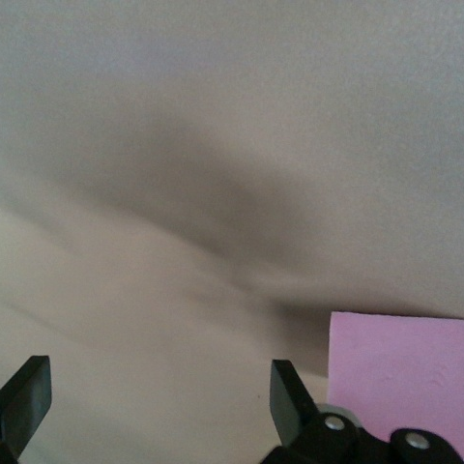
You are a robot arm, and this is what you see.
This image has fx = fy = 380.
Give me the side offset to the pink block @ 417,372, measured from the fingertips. Approximately 101 millimetres right.
